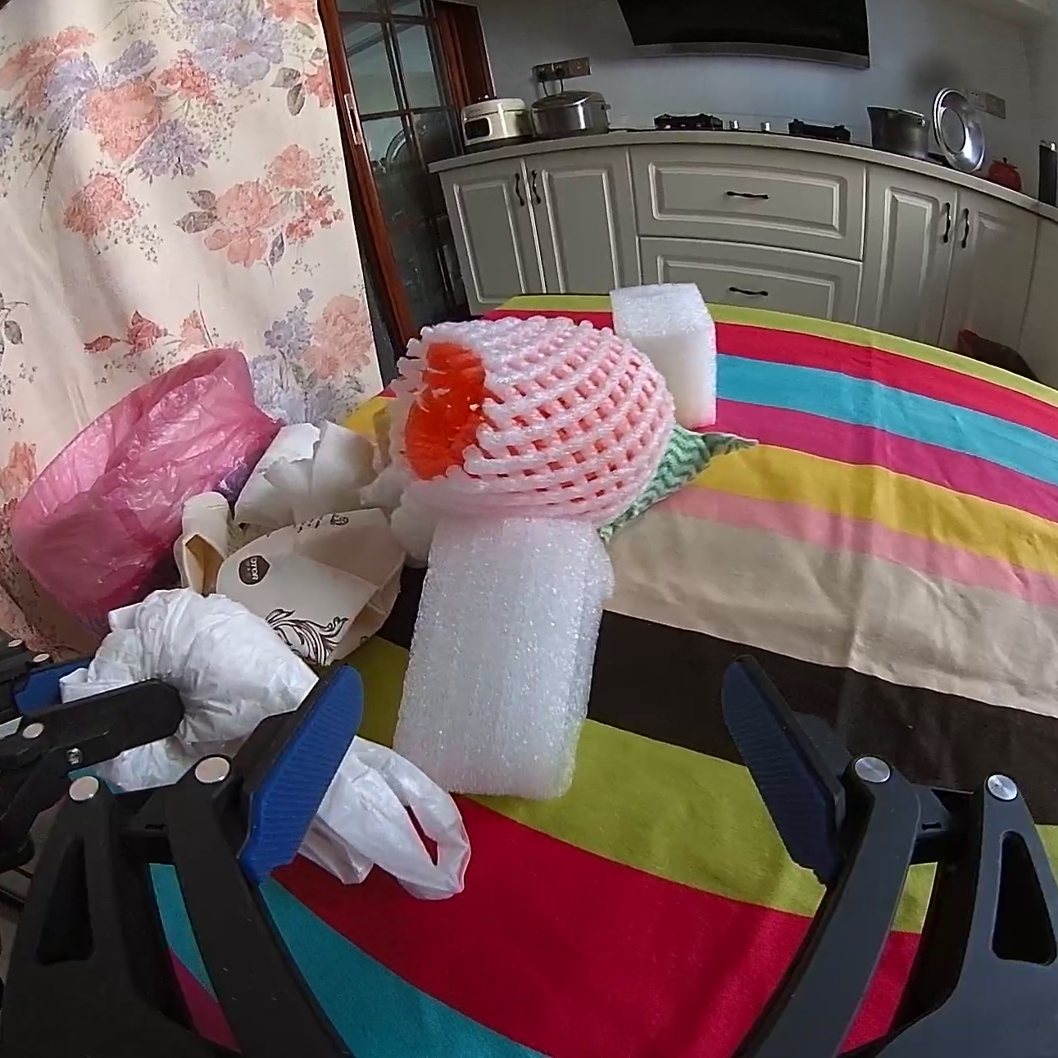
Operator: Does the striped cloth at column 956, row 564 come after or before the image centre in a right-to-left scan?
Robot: Before.
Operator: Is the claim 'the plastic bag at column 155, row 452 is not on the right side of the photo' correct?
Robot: Yes.
